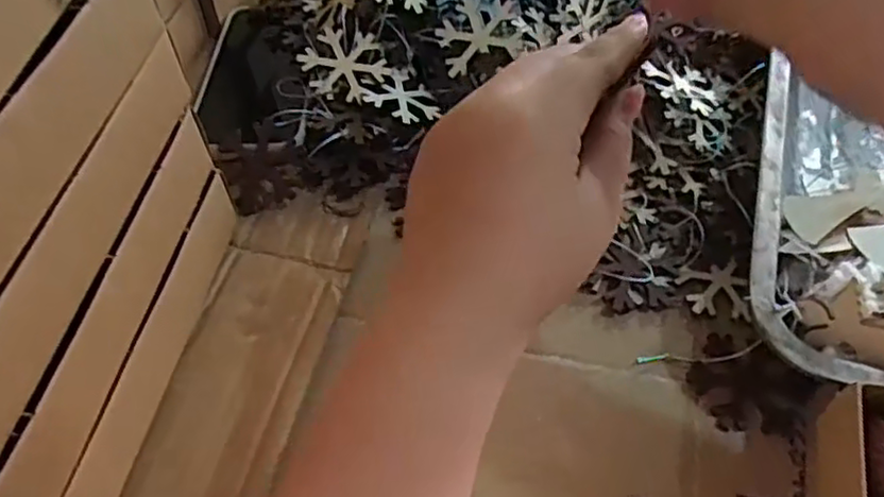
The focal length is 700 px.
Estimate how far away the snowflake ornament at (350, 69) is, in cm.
43.8
